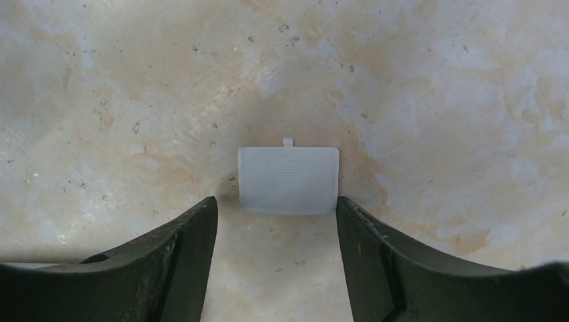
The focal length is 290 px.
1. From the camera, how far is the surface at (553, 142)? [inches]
5.4
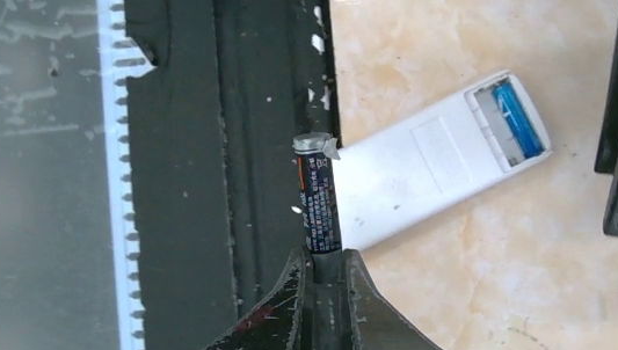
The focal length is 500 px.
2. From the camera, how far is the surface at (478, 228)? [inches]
10.8
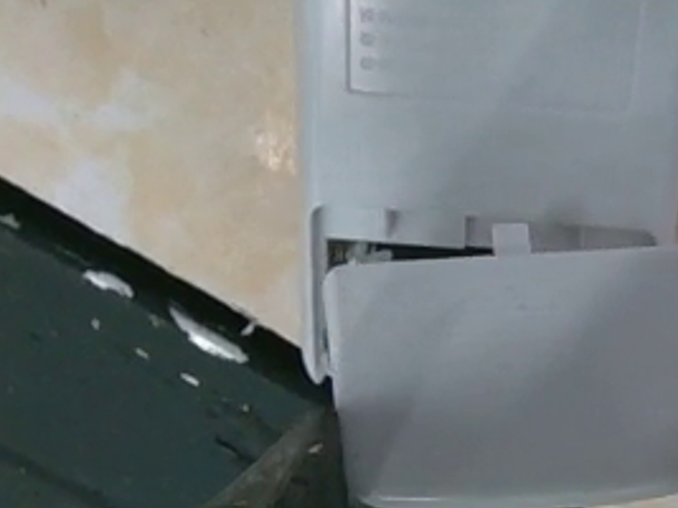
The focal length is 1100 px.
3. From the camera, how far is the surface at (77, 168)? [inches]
7.2
